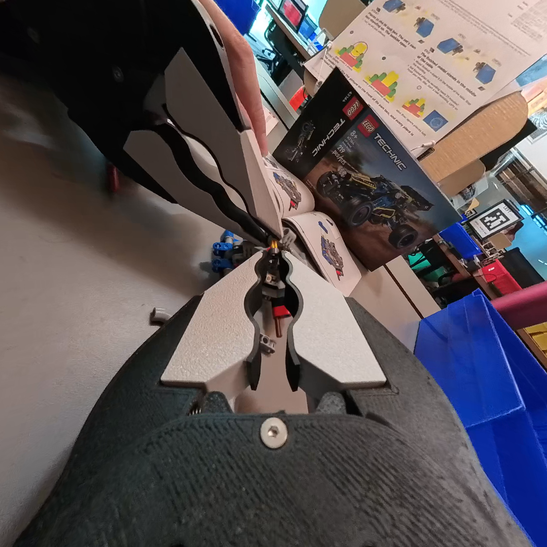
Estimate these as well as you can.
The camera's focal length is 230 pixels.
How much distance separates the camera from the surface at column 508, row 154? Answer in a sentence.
In camera coordinates, the surface at column 508, row 154 has a depth of 455.3 cm.
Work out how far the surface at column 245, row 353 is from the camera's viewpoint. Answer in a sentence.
In this image, the depth of the surface at column 245, row 353 is roughly 7.1 cm.
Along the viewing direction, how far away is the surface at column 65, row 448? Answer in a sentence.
The camera sees the surface at column 65, row 448 at a depth of 9.1 cm.
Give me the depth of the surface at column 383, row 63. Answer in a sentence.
From the lens, the surface at column 383, row 63 is about 40.7 cm away.
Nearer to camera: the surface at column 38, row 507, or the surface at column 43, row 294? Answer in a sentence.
Looking at the surface at column 38, row 507 and the surface at column 43, row 294, what sits nearer the lens is the surface at column 38, row 507.
